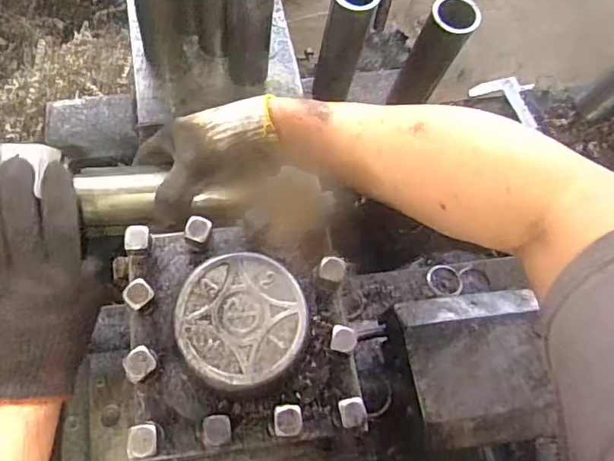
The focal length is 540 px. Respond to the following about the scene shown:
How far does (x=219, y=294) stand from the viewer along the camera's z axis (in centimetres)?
34.3

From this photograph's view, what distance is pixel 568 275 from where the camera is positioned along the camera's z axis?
306 millimetres

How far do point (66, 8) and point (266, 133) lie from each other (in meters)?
1.57

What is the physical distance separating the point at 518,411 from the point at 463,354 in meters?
0.06

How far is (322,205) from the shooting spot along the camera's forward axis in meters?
0.41

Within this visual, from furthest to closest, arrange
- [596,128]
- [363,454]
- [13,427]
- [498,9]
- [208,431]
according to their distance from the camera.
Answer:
[498,9], [596,128], [363,454], [13,427], [208,431]

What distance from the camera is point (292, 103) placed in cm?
40.5

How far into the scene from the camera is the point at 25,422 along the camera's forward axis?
0.38 meters

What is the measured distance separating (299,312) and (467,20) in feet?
1.12

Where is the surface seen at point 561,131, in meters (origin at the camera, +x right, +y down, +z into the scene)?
(0.313, -0.127, 0.707)

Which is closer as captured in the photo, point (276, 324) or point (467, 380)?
point (276, 324)

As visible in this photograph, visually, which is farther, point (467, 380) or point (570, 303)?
point (467, 380)

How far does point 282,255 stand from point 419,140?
0.415 feet

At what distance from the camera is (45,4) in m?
1.64

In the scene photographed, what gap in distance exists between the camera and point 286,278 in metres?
0.35

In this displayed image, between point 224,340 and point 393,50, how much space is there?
0.49 meters

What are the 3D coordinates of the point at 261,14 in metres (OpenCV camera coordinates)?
(-0.043, -0.201, 0.485)

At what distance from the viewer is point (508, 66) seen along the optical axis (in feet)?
5.96

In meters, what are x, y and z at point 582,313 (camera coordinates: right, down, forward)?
(0.135, 0.040, 0.292)

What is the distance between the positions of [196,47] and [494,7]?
5.099 ft

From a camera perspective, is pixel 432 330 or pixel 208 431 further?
pixel 432 330

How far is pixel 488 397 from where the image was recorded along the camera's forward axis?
0.47 meters

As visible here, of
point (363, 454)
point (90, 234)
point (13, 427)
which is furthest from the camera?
point (363, 454)
